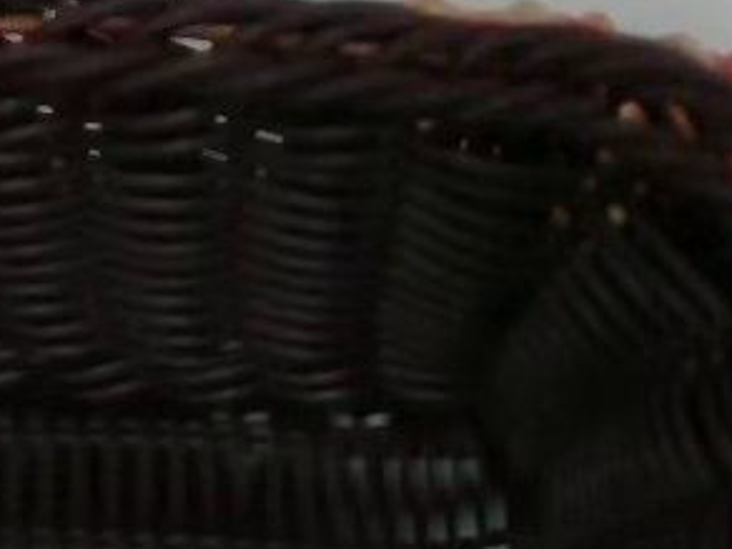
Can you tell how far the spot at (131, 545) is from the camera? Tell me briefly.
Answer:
Looking through the camera, the spot at (131, 545) is about 33.0 cm away.
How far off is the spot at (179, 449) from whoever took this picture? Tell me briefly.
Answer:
From where the picture was taken, the spot at (179, 449) is about 33.6 cm away.
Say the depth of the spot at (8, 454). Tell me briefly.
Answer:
Seen from the camera, the spot at (8, 454) lies at a depth of 33.3 cm.
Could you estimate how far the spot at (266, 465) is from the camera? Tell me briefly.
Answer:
The range from the camera to the spot at (266, 465) is 33.8 cm.
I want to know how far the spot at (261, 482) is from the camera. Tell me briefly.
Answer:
The distance from the camera to the spot at (261, 482) is 33.8 cm.
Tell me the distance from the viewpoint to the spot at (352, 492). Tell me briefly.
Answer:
The spot at (352, 492) lies at roughly 33.9 cm from the camera.
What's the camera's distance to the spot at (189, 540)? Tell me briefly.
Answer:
The depth of the spot at (189, 540) is 33.2 cm.
